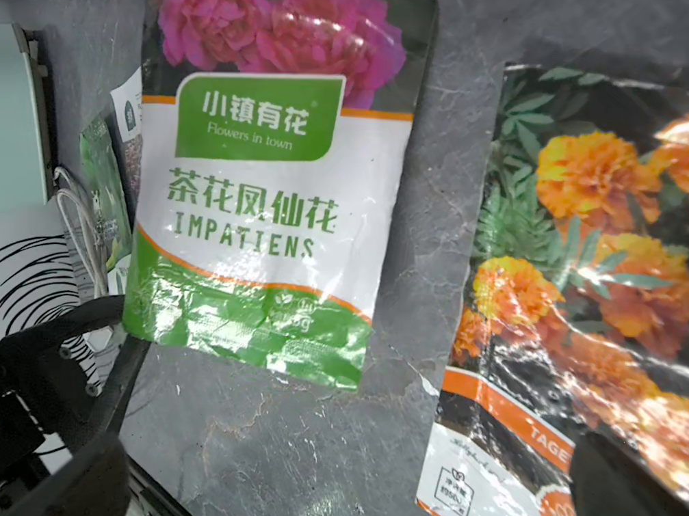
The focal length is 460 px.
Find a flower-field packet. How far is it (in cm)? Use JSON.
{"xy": [281, 63], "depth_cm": 16.4}
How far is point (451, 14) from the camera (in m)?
0.154
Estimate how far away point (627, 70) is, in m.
0.119
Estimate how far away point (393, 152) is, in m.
0.168
